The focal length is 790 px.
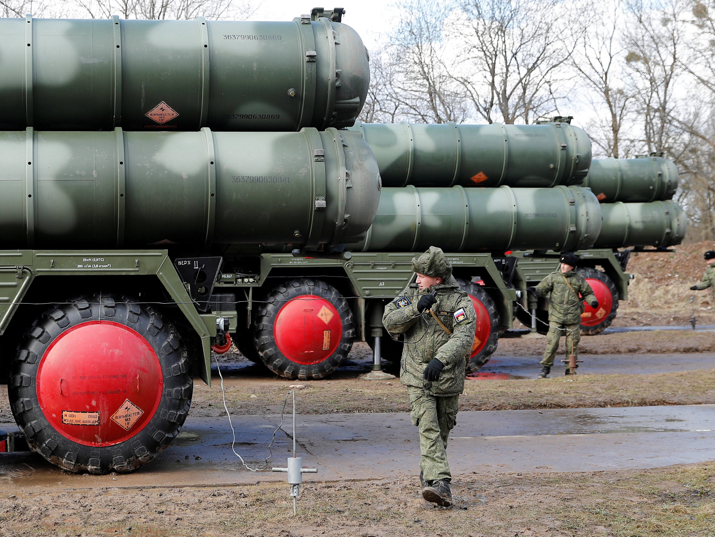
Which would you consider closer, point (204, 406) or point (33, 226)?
point (33, 226)

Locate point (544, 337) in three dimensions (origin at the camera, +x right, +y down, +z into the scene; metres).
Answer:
(4.39, 1.61, 18.63)

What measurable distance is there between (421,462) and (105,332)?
2.53 metres

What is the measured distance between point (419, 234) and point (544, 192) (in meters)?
2.32

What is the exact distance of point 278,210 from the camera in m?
6.23

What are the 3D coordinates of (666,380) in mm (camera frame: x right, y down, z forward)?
(4431, 1604, 11438)

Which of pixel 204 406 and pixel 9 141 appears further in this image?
pixel 204 406

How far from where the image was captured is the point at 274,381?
1158 centimetres

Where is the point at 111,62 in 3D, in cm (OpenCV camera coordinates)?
(-190, -159, 605)

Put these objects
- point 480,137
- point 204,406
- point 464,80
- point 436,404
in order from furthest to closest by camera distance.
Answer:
point 464,80 → point 480,137 → point 204,406 → point 436,404

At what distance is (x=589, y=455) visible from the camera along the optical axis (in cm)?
706

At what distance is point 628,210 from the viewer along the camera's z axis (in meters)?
16.9

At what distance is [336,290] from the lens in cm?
1188

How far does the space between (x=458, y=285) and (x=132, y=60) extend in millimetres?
3059

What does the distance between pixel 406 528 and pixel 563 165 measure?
30.3 ft

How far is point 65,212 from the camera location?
19.2ft

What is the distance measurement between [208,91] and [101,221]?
1336 millimetres

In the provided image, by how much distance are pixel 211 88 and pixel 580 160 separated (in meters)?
8.28

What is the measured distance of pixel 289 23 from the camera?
6.53m

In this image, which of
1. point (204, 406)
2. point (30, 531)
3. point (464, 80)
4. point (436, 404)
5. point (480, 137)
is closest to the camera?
point (30, 531)

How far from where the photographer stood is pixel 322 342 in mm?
11328

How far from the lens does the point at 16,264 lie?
19.0 feet
